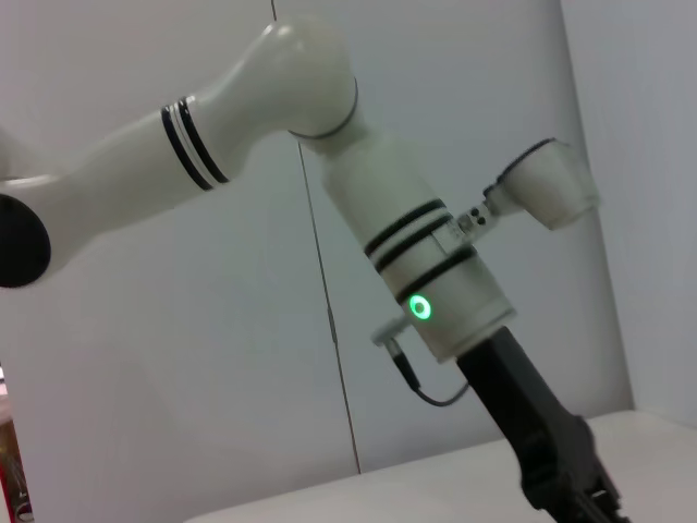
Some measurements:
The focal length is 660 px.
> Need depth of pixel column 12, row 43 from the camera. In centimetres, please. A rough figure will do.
80 centimetres
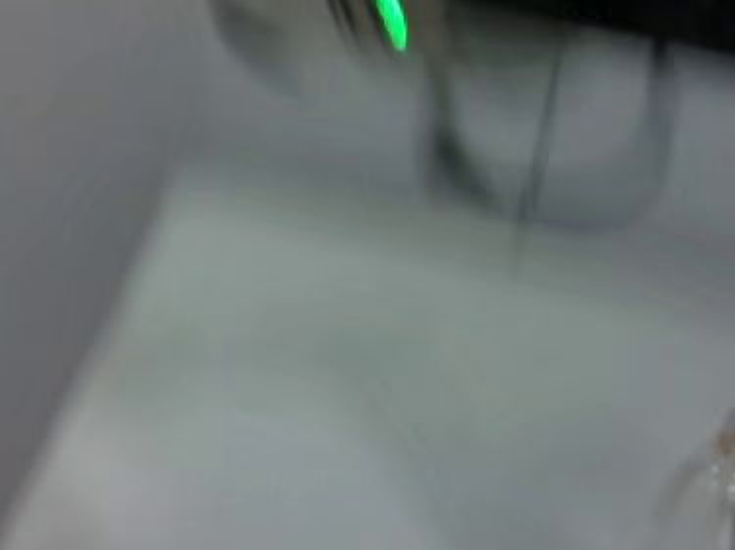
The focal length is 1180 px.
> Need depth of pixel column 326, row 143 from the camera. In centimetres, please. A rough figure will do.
79 centimetres
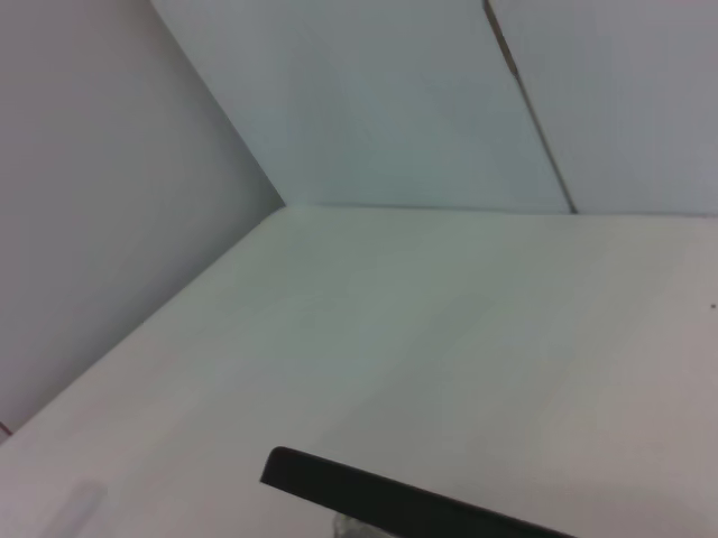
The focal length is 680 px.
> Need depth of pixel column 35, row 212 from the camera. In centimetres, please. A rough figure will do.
68 centimetres
